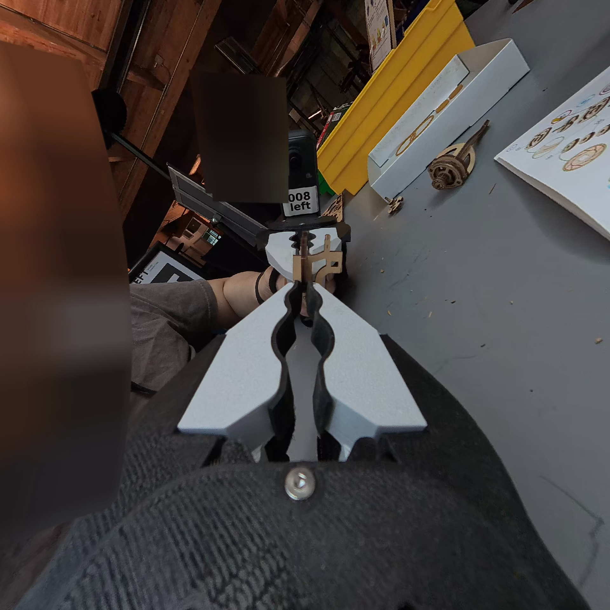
relative depth the wooden wheel assembly at (452,168) wrt the thin edge-on strip at (303,264) (inches): 3
distant one of the point at (432,146), the point at (558,122): point at (432,146)
lens-to-point at (477,274) distance (inches): 6
